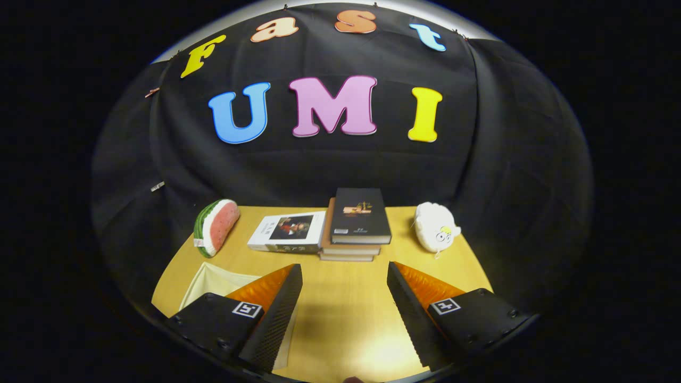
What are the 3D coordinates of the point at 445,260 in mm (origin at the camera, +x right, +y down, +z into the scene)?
(321, 228, 461)

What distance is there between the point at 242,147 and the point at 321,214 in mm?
505

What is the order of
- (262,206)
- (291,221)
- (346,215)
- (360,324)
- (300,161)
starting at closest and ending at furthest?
1. (360,324)
2. (346,215)
3. (291,221)
4. (300,161)
5. (262,206)

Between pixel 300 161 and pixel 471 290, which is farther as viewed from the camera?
pixel 300 161

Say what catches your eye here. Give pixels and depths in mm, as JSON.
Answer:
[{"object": "pale translucent storage box", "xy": [213, 282], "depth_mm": 297}]

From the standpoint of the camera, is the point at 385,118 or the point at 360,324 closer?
the point at 360,324

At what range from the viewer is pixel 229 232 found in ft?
2.004

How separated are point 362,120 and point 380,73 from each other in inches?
10.21

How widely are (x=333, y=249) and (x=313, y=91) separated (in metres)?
0.657

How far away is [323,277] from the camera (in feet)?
1.453

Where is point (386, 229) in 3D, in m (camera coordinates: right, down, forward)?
(0.113, 0.096, 0.464)

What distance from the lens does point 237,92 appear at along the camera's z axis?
1.629 feet

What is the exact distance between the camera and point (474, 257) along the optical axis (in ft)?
1.457

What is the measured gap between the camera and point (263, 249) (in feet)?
1.672

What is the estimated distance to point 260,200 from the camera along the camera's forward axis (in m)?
0.813

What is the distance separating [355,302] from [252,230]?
493 mm

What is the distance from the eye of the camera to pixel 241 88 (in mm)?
491

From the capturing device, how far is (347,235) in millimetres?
444
